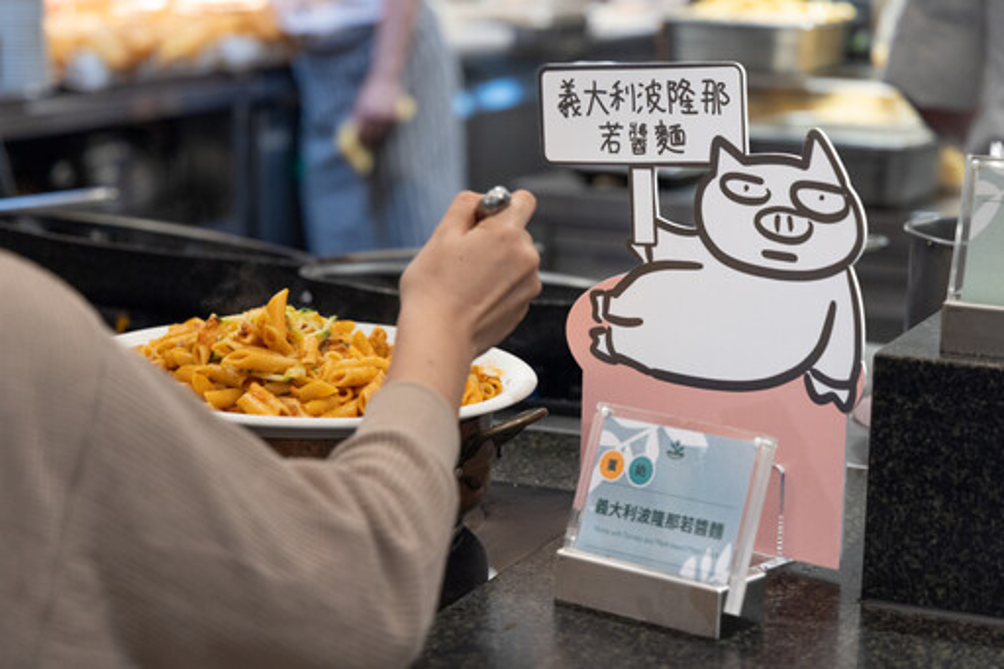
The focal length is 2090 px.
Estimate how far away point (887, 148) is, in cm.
347.8
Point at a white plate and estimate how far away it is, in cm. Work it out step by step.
Position in the image: (348, 426)
Edge pixels: (116, 340), (532, 391)
Apparent size = sqrt((532 - 116)**2 + (391 - 340)**2) = 419 px
Actual size ~ 31.8 cm
Distance = focal length * actual size / apparent size = 2090 * 31.8 / 419 = 158.6 cm
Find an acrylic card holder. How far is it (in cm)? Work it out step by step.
Position in the image: (665, 520)
Edge pixels: (652, 620), (681, 418)
Apparent size = sqrt((681 - 652)**2 + (620 - 418)**2) = 204 px
Actual size ~ 14.7 cm
Distance = focal length * actual size / apparent size = 2090 * 14.7 / 204 = 150.6 cm
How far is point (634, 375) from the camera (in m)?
1.619
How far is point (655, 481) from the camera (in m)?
1.517
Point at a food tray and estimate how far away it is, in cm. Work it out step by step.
Position in the image: (757, 44)
Edge pixels: (663, 36), (844, 50)
Apparent size = sqrt((844 - 663)**2 + (50 - 36)**2) = 182 px
Actual size ~ 32.9 cm
Distance = focal length * actual size / apparent size = 2090 * 32.9 / 182 = 377.8 cm
